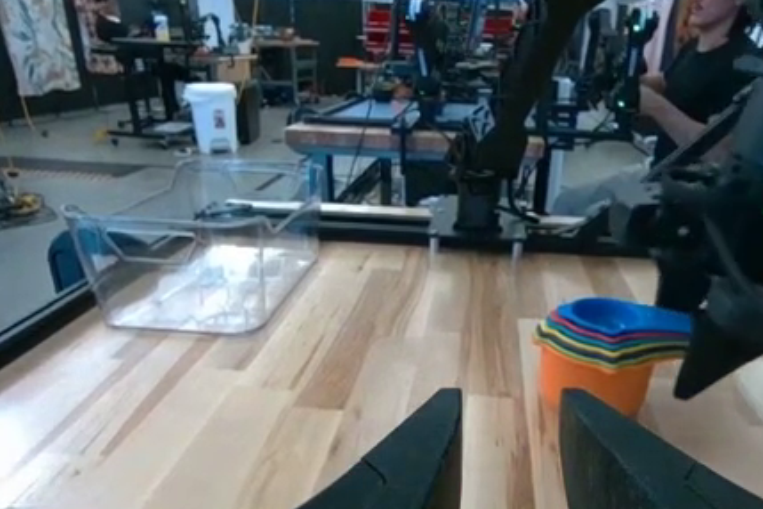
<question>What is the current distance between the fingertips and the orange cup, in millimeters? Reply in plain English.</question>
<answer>Straight-line range from the fingertips to the orange cup: 285 millimetres.</answer>
